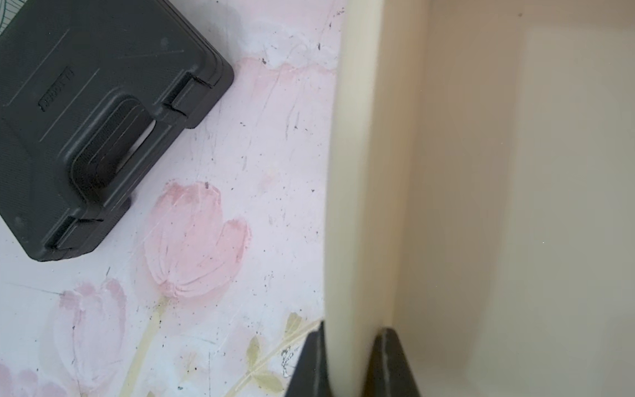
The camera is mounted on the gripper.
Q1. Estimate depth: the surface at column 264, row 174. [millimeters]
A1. ~363 millimeters

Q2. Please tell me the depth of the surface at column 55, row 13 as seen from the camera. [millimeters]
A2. ~343 millimeters

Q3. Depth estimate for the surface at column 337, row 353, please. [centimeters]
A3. ~7.3 centimeters

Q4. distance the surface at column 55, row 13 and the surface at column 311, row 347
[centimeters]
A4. ~40.0 centimeters

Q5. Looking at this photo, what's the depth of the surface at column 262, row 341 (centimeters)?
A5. ~36.7 centimeters

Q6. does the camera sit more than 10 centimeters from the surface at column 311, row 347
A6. no

